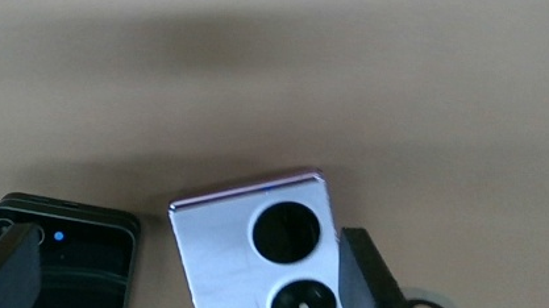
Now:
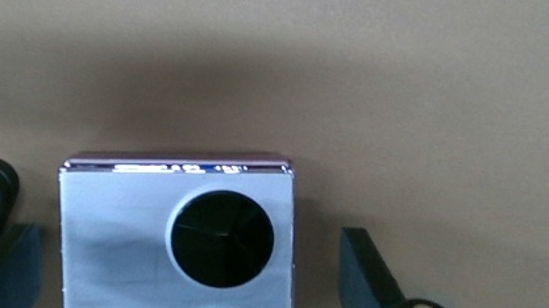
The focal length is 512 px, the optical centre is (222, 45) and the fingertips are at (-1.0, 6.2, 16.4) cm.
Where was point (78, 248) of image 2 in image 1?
[193, 259]
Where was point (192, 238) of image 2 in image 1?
[267, 236]
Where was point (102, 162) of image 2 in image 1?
[195, 200]
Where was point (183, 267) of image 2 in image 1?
[265, 256]
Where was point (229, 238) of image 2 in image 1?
[291, 230]
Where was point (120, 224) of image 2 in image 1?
[217, 237]
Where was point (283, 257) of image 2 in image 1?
[329, 235]
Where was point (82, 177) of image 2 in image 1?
[185, 213]
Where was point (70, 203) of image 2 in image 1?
[181, 231]
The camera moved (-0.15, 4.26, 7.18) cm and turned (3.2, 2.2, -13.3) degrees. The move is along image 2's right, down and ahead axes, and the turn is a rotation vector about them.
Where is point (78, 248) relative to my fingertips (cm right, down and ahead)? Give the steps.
Match in image 1: (193, 259)
Lens distortion: small
Without the rotation = (193, 259) rotated by (-3.2, -2.2, 13.3) degrees = (119, 279)
Disparity in x = 119 - 78 = 41 px
Pixels from centre = 119 - 222 = -103 px
Depth = (focal length · move right - pixels from centre · move ahead) / disparity = (512 · (-0.15) - (-103) · 7.18) / 41 = (-76.8 - (-739.54)) / 41 = 662.74 / 41 = 16.2 cm
Right of the camera = (x - centre x) · depth / focal length = (78 - 222) · 16.2 / 512 = -4.6 cm
Down from the camera = (y - centre y) · depth / focal length = (248 - 45) · 16.2 / 512 = 6.4 cm
Offset = (right, down, depth) - fingertips = (-4.6, 6.4, 16.2) - (-1.0, 6.2, 16.4) = (-3.6, 0.2, -0.2) cm
If I closed now, would that point be between the fingertips? maybe
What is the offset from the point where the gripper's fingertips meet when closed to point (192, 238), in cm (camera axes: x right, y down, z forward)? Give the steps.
Match in image 1: (267, 236)
Lens distortion: small
Without the rotation = (267, 236) rotated by (-3.2, -2.2, 13.3) degrees = (199, 272)
Disparity in y = 272 - 238 = 34 px
Pixels from centre = 272 - 45 = 227 px
Depth = (focal length · move down - pixels from centre · move ahead) / disparity = (512 · 4.26 - 227 · 7.18) / 34 = (2181.12 - 1629.86) / 34 = 551.26 / 34 = 16.2 cm
Right of the camera = (x - centre x) · depth / focal length = (192 - 222) · 16.2 / 512 = -0.9 cm
Down from the camera = (y - centre y) · depth / focal length = (238 - 45) · 16.2 / 512 = 6.1 cm
Offset = (right, down, depth) - fingertips = (-0.9, 6.1, 16.2) - (-1.0, 6.2, 16.4) = (0.1, -0.1, -0.2) cm
If I closed now, would that point be between the fingertips? yes
